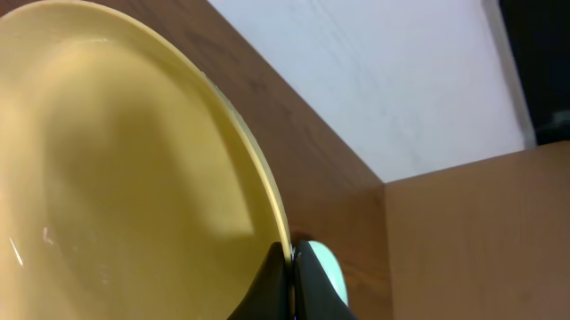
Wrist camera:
Tell me the distance from the viewpoint to the spot at <180, 22>. Use centimetres. roughly 44.0 cm
What distance is the spot at <138, 211> from the camera at (centimetres)? roughly 12.6 cm
Roughly how much farther back than the spot at <94, 182> is the spot at <504, 220> (centimetres)? roughly 51.3 cm
What's the depth to the spot at <530, 51> (centimetres)? roughly 51.5 cm
